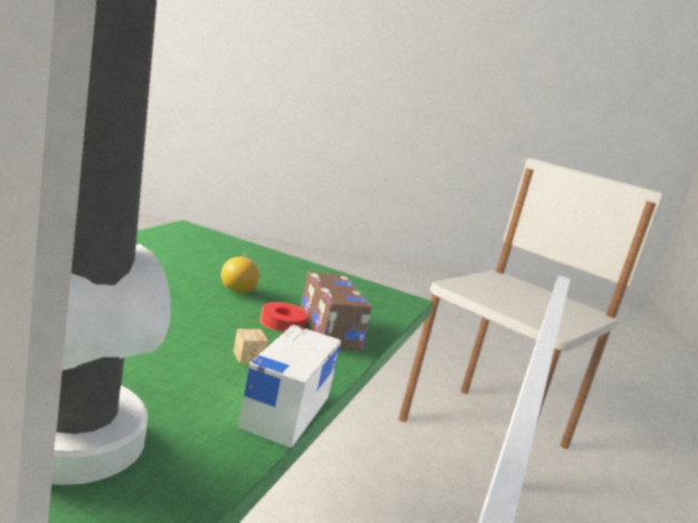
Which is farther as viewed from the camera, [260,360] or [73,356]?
[260,360]

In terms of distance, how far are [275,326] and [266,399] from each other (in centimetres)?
28.6

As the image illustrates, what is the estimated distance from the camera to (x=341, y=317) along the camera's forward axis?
0.920 metres

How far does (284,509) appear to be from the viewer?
152.8 cm

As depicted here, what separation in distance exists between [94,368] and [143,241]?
27.43 inches

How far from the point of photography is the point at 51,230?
0.252 m

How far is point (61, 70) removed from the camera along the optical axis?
0.233m

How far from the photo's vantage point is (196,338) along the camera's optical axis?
0.868m

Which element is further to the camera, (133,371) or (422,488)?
(422,488)

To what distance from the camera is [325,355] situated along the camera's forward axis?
720mm

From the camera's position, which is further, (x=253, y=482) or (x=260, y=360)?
(x=260, y=360)

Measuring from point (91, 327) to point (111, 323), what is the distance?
0.018m

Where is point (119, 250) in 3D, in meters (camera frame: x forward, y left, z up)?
(0.529, 0.190, 0.009)

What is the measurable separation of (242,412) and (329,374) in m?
0.125

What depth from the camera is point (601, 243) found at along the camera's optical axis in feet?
6.553

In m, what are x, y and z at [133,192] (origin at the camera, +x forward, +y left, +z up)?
(0.528, 0.178, 0.057)

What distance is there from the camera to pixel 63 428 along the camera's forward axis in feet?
1.816
